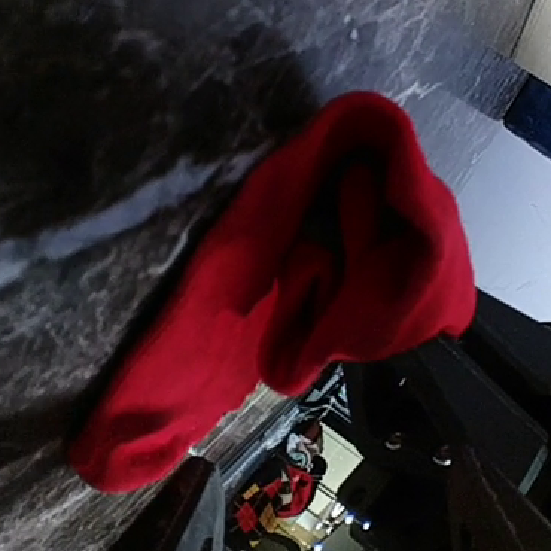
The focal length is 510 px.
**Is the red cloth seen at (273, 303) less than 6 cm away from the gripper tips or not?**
Yep

